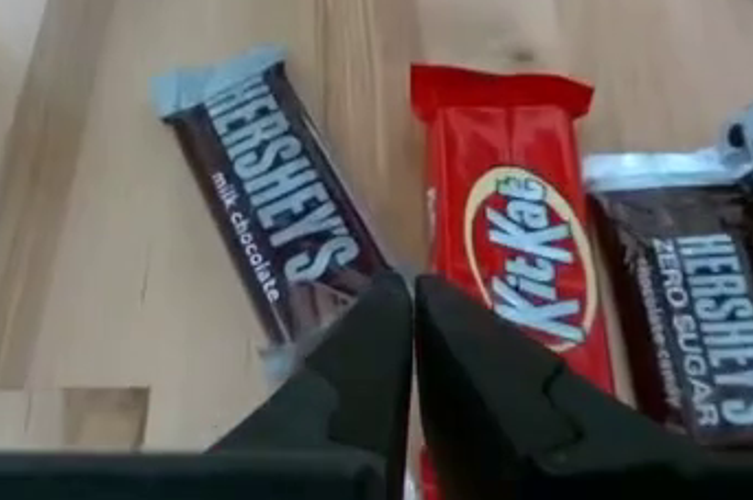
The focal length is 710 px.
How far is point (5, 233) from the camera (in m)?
0.155
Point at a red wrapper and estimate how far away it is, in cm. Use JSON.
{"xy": [508, 207], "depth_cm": 13.9}
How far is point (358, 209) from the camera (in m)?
0.147
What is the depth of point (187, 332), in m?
0.140
